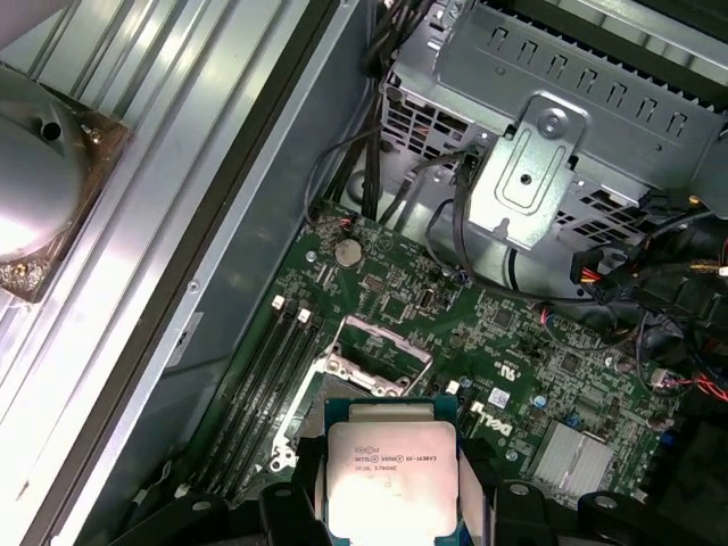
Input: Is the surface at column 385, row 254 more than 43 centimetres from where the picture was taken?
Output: No
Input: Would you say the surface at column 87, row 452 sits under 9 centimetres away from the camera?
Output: No
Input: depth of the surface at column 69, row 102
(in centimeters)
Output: 35.3 centimetres
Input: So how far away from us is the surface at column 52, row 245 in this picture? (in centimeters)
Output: 34.4 centimetres
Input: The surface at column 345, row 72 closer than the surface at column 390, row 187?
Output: Yes
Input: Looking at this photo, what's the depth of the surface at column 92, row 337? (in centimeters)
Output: 34.8 centimetres
